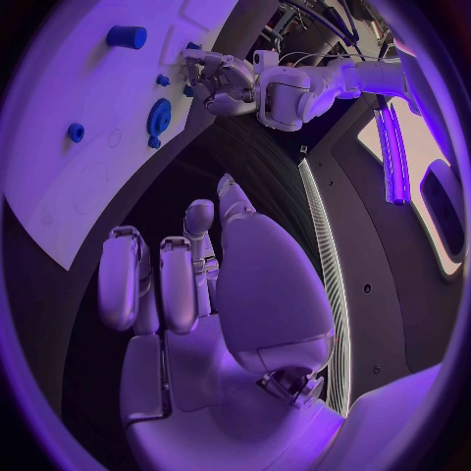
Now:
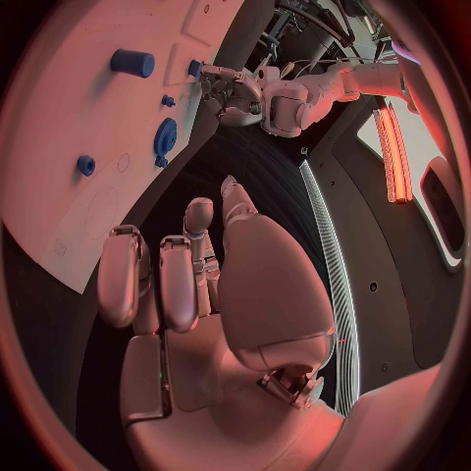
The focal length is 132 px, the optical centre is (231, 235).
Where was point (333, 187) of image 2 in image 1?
[331, 188]
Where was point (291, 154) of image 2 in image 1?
[291, 151]
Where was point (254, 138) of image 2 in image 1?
[253, 132]
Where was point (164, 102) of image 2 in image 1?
[159, 81]
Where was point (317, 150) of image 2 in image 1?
[316, 149]
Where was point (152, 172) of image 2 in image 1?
[145, 152]
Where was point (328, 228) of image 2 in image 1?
[324, 228]
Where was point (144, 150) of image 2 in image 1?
[137, 128]
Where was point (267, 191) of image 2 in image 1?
[264, 186]
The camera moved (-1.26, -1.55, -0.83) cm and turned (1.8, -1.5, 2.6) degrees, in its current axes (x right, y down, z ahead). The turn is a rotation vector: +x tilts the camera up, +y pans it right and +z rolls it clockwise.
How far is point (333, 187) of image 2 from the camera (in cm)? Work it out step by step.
Same point in image 1: (331, 188)
Lens distortion: too large to triangulate
Estimated depth ≈ 167.1 cm
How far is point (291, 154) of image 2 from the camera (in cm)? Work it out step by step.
Same point in image 1: (291, 151)
Lens distortion: too large to triangulate
Estimated depth ≈ 254.8 cm
